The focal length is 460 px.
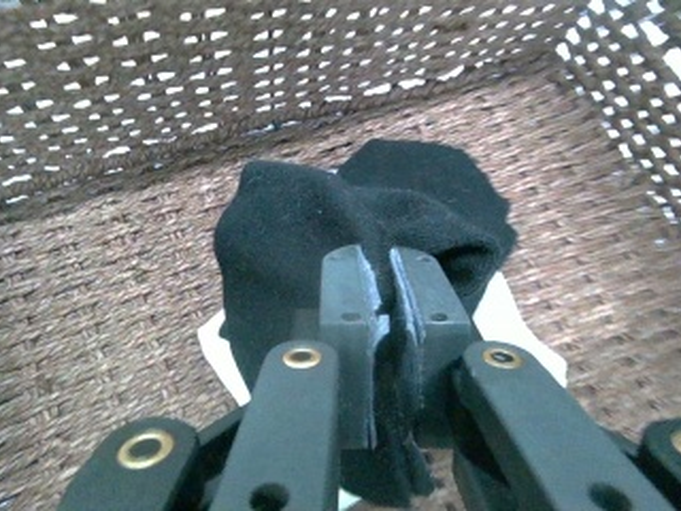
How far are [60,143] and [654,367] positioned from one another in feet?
1.063

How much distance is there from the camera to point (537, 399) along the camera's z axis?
0.207 ft

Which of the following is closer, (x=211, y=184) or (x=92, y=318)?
(x=92, y=318)

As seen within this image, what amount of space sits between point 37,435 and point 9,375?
3.2 centimetres

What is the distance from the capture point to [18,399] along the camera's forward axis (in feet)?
0.690

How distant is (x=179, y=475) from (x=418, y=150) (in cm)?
21.3

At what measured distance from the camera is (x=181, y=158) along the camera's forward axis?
0.258m

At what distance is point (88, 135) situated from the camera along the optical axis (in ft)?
0.741

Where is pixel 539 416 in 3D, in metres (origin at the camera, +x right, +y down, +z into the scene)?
(0.026, 0.021, 0.060)

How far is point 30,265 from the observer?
231 mm

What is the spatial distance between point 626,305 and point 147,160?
0.276 metres

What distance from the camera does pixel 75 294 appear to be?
22.9 cm

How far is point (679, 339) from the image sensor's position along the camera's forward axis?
250 millimetres

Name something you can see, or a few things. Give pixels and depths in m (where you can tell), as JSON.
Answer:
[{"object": "brown wicker basket", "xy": [41, 352], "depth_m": 0.218}, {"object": "black sock", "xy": [360, 228]}]

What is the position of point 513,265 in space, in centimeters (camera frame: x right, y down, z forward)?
(9.6, 0.5, 25.6)

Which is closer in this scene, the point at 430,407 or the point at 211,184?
the point at 430,407

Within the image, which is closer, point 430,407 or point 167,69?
point 430,407

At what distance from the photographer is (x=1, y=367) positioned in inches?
8.41
